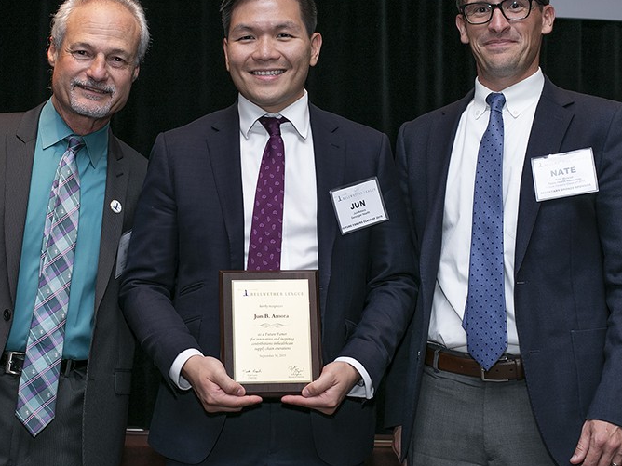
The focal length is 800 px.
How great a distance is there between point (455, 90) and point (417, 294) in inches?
88.6

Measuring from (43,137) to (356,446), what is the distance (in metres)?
1.22

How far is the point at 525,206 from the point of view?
2.08 m

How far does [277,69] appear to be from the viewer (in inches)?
84.2

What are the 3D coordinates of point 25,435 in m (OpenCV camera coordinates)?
(-0.75, 0.53, 2.08)

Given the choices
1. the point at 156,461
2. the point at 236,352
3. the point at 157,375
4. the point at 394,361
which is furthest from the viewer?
the point at 157,375

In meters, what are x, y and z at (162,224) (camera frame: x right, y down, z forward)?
(-0.39, -0.02, 2.10)

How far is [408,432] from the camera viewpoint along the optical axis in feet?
7.20

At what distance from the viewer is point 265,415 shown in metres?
2.01

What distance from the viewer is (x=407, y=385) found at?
2.25 meters

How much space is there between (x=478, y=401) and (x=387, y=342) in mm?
285

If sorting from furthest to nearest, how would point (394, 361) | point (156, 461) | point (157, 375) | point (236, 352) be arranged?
point (157, 375) > point (156, 461) > point (394, 361) > point (236, 352)

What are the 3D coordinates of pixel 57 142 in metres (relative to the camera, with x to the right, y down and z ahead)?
(-0.73, -0.26, 2.25)

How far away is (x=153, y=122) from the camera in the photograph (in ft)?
13.2

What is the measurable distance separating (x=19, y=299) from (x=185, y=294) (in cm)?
46

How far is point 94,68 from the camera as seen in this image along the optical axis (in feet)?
7.38

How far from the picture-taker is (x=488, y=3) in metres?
2.21

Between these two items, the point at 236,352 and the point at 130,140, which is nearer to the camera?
the point at 236,352

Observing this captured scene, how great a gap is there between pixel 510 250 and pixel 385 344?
0.41m

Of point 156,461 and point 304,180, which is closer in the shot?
point 304,180

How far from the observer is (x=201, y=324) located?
2.03 metres

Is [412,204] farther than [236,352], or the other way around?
[412,204]

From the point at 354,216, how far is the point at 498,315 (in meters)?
0.44
